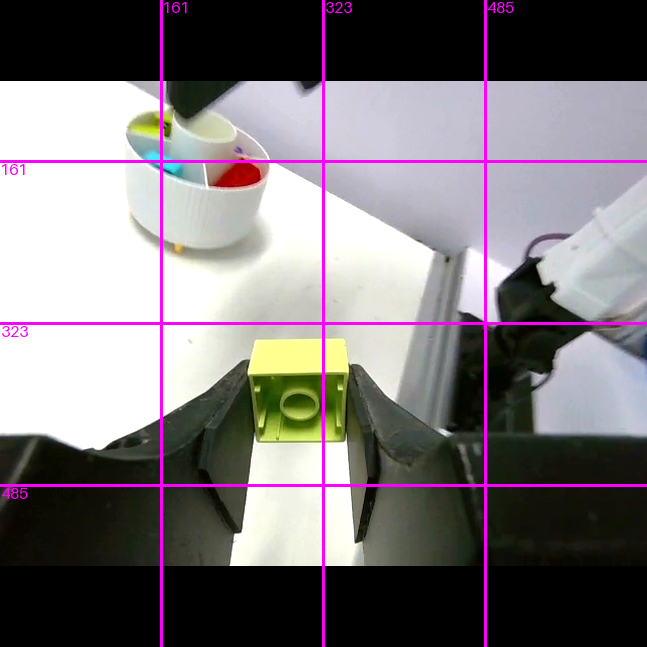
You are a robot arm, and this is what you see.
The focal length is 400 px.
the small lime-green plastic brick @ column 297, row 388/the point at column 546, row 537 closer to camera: the point at column 546, row 537
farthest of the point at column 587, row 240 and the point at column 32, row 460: the point at column 587, row 240
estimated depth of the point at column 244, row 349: 38.7 centimetres
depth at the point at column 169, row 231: 40.7 centimetres
